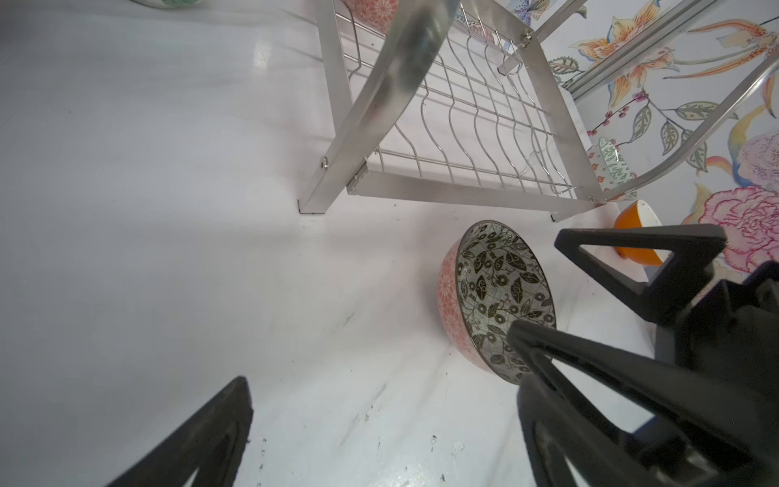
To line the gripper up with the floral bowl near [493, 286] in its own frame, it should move 0.096 m to the right and 0.060 m down.
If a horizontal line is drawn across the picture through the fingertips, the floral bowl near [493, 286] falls above it.
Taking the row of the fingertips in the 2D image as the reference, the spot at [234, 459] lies below it.
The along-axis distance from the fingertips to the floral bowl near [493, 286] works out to 0.138 m.
